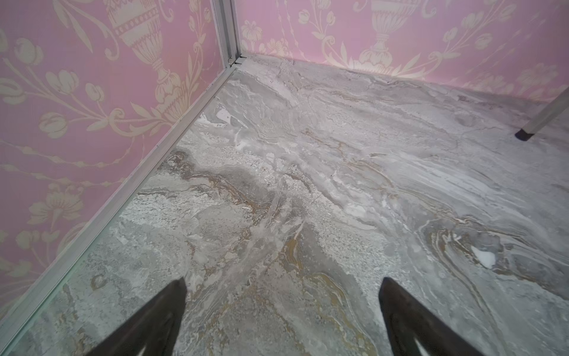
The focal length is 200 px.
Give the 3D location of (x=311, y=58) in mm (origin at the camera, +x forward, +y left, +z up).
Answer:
(455, -65, 247)

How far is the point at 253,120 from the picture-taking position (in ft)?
1.028

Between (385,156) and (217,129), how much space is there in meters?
0.243

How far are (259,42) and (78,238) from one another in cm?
46.7

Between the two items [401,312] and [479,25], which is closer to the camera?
[401,312]

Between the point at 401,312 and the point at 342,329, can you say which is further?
the point at 342,329

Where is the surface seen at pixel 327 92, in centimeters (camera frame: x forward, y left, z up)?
(36.2, -8.3, 13.9)

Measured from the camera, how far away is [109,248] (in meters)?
0.198

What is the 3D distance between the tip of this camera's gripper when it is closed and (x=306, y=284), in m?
0.101

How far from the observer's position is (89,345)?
0.511 feet

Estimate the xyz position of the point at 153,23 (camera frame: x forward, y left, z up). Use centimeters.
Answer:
(29.0, 18.7, 20.5)

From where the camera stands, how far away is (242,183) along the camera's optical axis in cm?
24.5

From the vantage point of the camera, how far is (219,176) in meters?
0.250

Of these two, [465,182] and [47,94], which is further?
[465,182]

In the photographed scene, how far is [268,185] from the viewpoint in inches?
9.61

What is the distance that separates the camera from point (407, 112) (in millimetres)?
333

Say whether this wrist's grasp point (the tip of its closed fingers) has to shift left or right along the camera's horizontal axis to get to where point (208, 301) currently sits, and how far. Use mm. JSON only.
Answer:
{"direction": "left", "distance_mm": 64}

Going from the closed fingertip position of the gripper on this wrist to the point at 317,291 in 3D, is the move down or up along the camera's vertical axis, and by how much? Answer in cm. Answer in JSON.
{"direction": "down", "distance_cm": 4.8}

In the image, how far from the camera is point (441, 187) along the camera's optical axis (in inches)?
9.80

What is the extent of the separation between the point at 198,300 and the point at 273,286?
0.216 ft

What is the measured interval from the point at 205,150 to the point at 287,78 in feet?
0.703

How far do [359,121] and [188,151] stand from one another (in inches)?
10.20

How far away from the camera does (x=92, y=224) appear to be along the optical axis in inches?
10.28

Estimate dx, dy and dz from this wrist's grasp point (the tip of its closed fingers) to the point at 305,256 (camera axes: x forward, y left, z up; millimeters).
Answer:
(103, -23, -25)

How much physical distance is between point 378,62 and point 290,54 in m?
0.194

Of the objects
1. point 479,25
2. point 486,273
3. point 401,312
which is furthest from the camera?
point 479,25

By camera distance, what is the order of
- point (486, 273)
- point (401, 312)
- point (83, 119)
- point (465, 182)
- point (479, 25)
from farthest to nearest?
point (479, 25) > point (465, 182) > point (83, 119) > point (486, 273) > point (401, 312)
